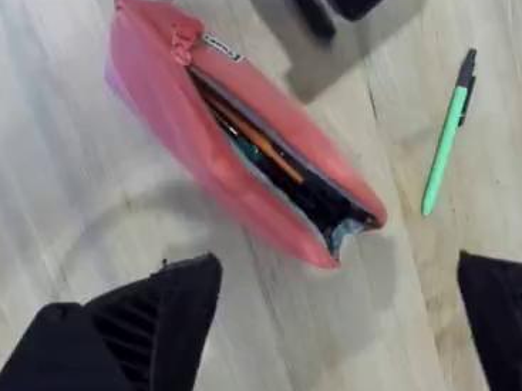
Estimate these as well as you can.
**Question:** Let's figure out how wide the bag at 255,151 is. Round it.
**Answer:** My estimate is 8 cm.

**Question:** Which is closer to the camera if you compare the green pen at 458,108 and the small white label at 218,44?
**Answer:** The small white label is nearer the lens.

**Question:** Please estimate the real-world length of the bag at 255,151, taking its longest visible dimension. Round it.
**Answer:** Estimated 21 cm.

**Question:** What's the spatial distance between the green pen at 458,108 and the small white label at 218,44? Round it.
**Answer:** Around 21 cm.

